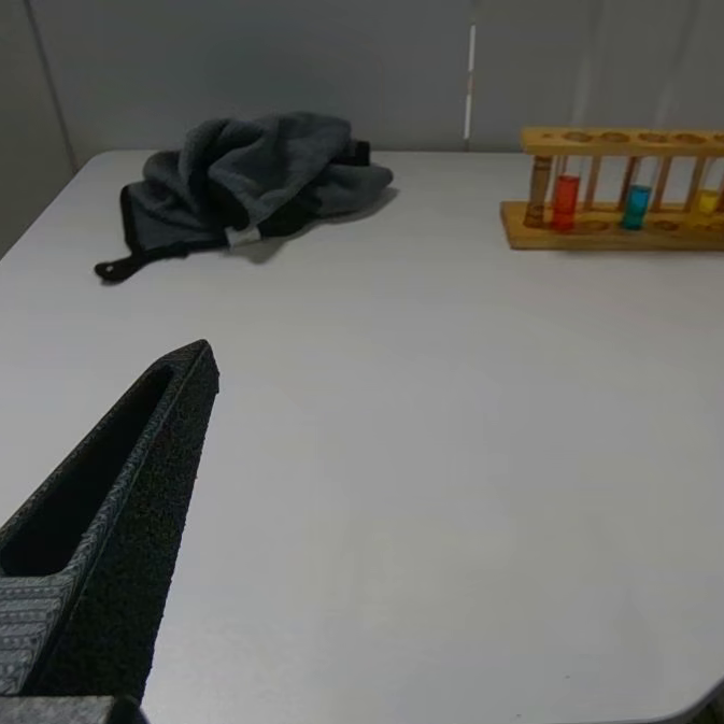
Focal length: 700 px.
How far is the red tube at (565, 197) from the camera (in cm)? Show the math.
Real size ≈ 4.4 cm
Edge pixels: (561, 231), (569, 174)
Size in the image = √((569 − 561)² + (231 − 174)²) = 58 px
Distance from the camera = focal length × real size ÷ size in the image = 700 × 4.4 ÷ 58 = 53.1 cm
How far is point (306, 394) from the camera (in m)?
0.407
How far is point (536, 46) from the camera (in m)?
0.671
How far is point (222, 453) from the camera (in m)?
0.369
